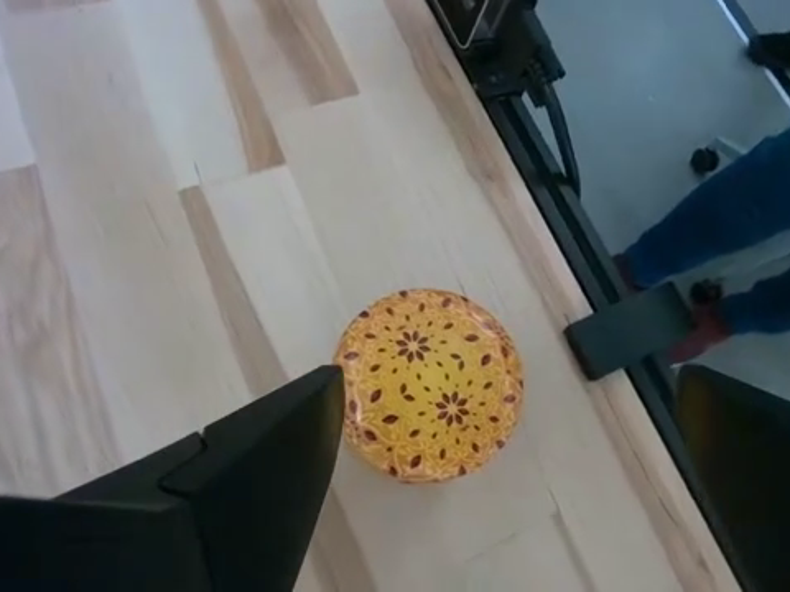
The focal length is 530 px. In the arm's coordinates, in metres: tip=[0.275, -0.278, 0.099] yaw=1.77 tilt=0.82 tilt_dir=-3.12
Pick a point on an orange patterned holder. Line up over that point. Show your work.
Orange patterned holder: at (428, 383)
Where the gripper would land: (462, 451)
Error right in the image ~ -0.011 m
Error up in the image ~ 0.020 m
Image right, in the arm's axes = (cos(yaw), sin(yaw)) = (cos(1.77), sin(1.77)) = (-0.198, 0.980)
Image up, in the arm's axes = (-sin(yaw), cos(yaw)) = (-0.980, -0.198)
Move = error right * image right + error up * image up = -0.011 * (-0.198, 0.980) + 0.020 * (-0.980, -0.198) = (-0.017, -0.015) m
Target = tip + move = (0.275, -0.278) + (-0.017, -0.015) = (0.258, -0.293) m
Distance to move = sqrt((-0.017)**2 + (-0.015)**2) = 0.023 m
Lined up already (within 0.02 m)? 0.023 >= 0.02, so no
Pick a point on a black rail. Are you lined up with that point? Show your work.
Black rail: at (596, 282)
Where the gripper would land: (462, 451)
Error right in the image ~ 0.069 m
Error up in the image ~ 0.085 m
Image right, in the arm's axes = (cos(yaw), sin(yaw)) = (cos(1.77), sin(1.77)) = (-0.198, 0.980)
Image up, in the arm's axes = (-sin(yaw), cos(yaw)) = (-0.980, -0.198)
Move = error right * image right + error up * image up = 0.069 * (-0.198, 0.980) + 0.085 * (-0.980, -0.198) = (-0.097, 0.051) m
Target = tip + move = (0.275, -0.278) + (-0.097, 0.051) = (0.178, -0.227) m
Distance to move = sqrt((-0.097)**2 + 0.051**2) = 0.110 m
Lined up (within 0.02 m)? 0.110 >= 0.02, so no
